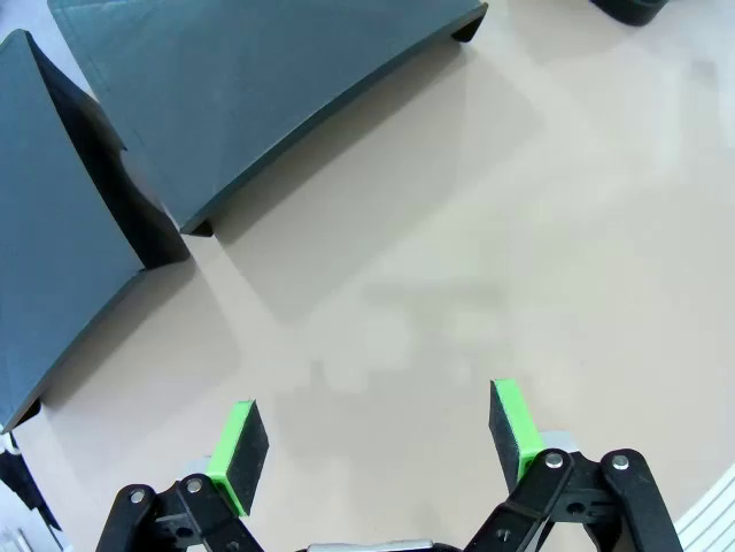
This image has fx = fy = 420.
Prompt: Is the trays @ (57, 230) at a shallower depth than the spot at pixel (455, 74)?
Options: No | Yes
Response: Yes

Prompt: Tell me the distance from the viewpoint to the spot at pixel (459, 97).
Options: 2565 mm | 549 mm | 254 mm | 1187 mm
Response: 254 mm

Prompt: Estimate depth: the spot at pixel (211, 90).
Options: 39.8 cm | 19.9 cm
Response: 19.9 cm

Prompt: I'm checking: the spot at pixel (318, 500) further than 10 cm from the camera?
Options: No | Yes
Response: Yes

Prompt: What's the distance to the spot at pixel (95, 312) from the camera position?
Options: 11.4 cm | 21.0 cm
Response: 21.0 cm

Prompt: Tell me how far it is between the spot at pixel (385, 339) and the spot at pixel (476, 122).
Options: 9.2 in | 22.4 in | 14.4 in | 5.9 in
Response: 5.9 in

